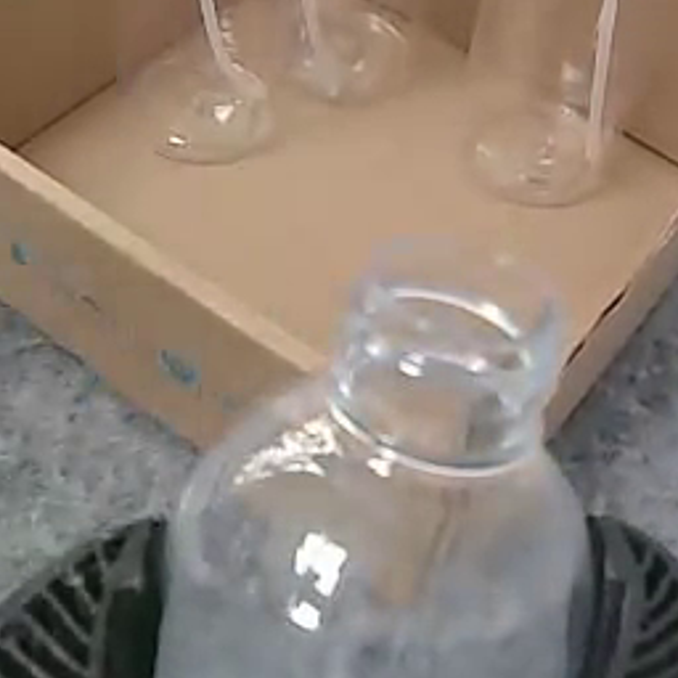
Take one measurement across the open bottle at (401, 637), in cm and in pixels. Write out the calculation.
Actual size ≈ 4.1 cm
Edge pixels: (169, 590), (566, 672)
Size in pixels = sqrt((566 - 169)^2 + (672 - 590)^2) = 405 px
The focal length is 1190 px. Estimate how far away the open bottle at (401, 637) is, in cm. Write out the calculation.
Distance from the camera = focal length * actual size / size in pixels = 1190 * 4.1 / 405 = 12.0 cm
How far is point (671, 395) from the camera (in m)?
0.280
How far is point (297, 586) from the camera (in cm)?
11.7
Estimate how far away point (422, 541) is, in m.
0.116
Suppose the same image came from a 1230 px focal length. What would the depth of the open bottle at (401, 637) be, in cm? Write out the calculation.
Distance from the camera = focal length * actual size / size in pixels = 1230 * 4.1 / 405 = 12.5 cm
